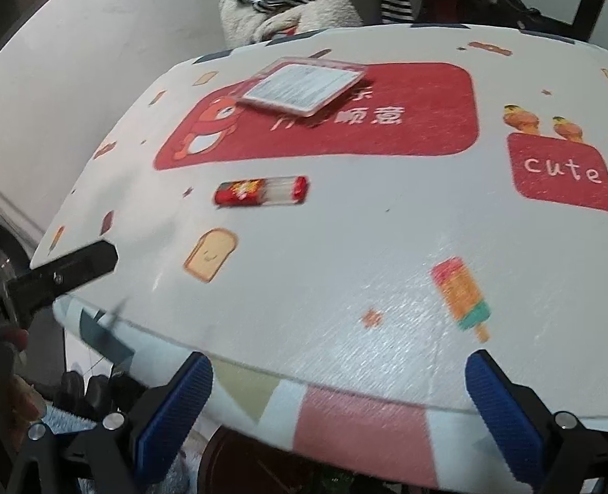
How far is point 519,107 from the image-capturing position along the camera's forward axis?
0.744 ft

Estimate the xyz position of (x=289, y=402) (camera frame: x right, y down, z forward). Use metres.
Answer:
(-0.010, 0.088, 0.166)

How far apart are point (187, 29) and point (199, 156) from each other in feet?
2.97

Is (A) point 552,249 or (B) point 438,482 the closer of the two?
(B) point 438,482

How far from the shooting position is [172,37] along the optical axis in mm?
863

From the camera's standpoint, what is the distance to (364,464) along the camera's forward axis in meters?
0.14

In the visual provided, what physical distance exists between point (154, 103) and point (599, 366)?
0.70 metres

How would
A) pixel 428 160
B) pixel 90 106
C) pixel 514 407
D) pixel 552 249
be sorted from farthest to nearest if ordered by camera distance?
pixel 90 106 > pixel 428 160 > pixel 552 249 > pixel 514 407

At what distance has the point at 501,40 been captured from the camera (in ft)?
1.02

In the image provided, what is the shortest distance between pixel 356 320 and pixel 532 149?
0.20m

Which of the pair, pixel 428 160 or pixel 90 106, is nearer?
pixel 428 160

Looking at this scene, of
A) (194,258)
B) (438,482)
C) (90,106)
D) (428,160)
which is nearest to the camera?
(438,482)

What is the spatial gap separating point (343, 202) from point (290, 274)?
0.213 feet

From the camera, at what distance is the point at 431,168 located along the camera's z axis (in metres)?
0.22

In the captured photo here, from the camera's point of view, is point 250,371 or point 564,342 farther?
point 250,371

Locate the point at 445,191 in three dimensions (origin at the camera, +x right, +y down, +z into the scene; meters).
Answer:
(0.097, -0.040, 0.202)

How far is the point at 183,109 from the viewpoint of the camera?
443 mm

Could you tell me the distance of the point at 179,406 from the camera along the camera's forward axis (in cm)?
8.3

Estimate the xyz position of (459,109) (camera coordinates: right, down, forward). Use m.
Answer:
(0.139, -0.129, 0.246)

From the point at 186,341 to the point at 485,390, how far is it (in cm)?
19.3

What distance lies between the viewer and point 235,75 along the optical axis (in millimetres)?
452

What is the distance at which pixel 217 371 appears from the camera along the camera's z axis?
192 mm

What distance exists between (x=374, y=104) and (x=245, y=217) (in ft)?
0.55
